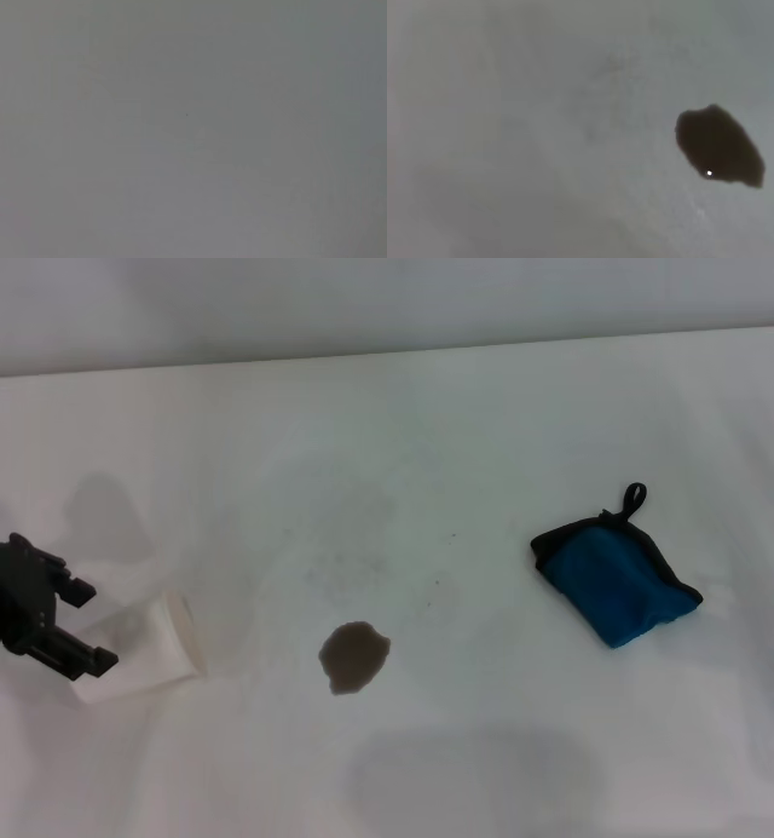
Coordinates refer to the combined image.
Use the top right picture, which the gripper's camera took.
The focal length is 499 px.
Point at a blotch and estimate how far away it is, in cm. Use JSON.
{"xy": [717, 145], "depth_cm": 32.9}
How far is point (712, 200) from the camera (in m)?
0.31
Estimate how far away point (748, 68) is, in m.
0.36
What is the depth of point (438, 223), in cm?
27.7
